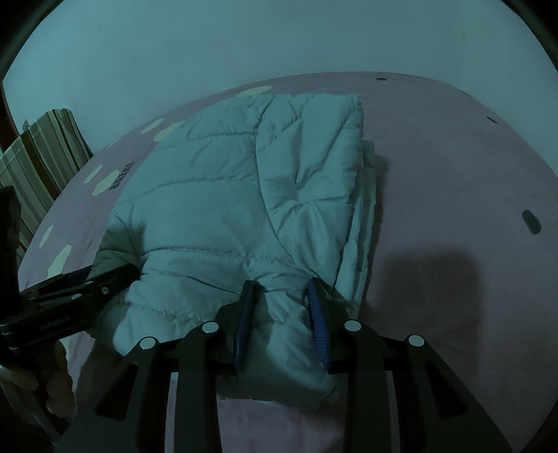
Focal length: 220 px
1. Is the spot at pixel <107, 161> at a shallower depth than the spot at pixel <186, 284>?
nope
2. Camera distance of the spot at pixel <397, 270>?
12.8 centimeters
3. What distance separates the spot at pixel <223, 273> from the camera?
11.8 centimeters
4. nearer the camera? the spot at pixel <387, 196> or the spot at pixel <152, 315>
the spot at pixel <152, 315>
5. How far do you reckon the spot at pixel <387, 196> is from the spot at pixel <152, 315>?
19.6 centimeters
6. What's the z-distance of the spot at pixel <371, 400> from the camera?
3.9 centimeters
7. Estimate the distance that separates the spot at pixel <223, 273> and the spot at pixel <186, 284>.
2.3 centimeters
